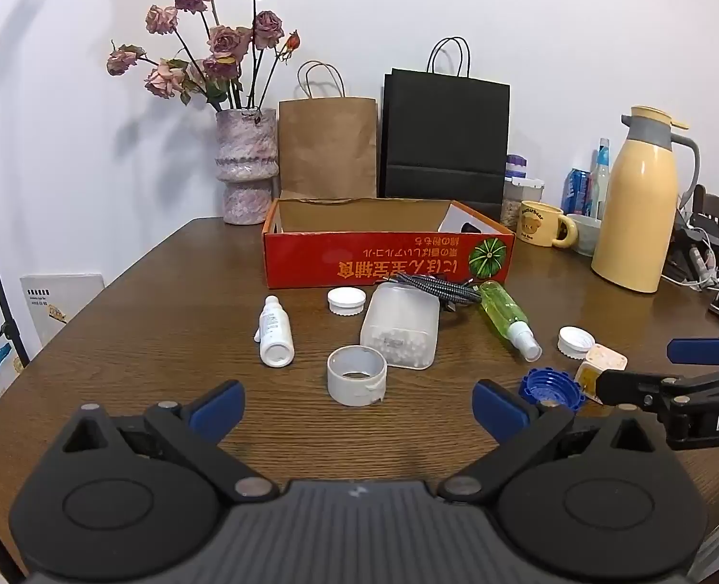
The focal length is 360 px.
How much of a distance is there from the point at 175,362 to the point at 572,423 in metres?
0.304

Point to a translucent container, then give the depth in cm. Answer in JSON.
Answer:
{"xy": [402, 327], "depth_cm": 28.8}

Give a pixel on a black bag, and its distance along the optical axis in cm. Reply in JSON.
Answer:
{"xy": [445, 138], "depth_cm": 64.9}

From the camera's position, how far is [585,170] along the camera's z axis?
0.788 m

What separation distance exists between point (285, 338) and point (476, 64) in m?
0.761

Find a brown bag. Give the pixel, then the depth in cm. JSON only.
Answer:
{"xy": [328, 148], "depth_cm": 69.0}

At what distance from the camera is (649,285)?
0.457 metres

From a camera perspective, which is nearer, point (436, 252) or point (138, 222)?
point (436, 252)

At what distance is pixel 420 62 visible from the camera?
0.673m

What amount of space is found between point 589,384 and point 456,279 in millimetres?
241

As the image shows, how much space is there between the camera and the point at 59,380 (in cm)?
23.6

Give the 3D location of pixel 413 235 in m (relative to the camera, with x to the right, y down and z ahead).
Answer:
(0.065, -0.067, 0.422)

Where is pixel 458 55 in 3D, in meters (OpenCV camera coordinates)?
(0.227, -0.542, 0.665)

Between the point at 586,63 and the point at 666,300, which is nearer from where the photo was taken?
the point at 666,300

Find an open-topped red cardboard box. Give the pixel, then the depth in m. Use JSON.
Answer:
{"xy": [386, 258], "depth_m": 0.430}

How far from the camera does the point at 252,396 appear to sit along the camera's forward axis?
255 mm

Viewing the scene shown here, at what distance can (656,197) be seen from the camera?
0.404 m

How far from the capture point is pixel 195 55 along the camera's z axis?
626 mm

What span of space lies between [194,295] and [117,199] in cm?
60.7

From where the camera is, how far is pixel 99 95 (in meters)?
0.630

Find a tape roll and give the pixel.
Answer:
[357, 375]

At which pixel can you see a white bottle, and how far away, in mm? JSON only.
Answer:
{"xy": [275, 332], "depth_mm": 289}

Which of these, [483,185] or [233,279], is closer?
[233,279]
